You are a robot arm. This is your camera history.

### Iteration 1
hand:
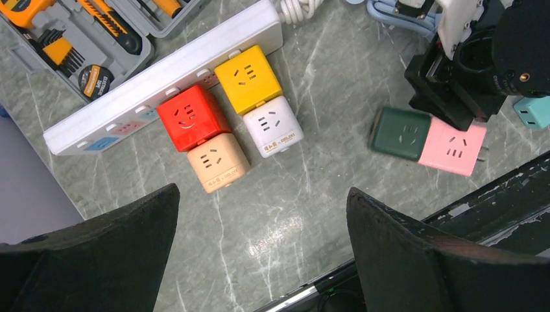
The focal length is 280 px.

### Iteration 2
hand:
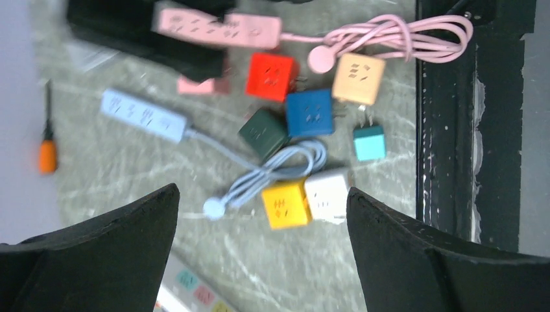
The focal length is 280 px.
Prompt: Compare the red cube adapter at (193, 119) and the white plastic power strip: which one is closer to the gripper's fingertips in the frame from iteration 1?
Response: The red cube adapter

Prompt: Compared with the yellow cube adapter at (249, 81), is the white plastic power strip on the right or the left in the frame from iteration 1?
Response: Left

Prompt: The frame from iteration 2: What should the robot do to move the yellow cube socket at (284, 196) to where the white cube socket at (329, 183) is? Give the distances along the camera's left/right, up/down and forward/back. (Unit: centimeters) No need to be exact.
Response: 6 cm to the right, then 2 cm up, then 2 cm back

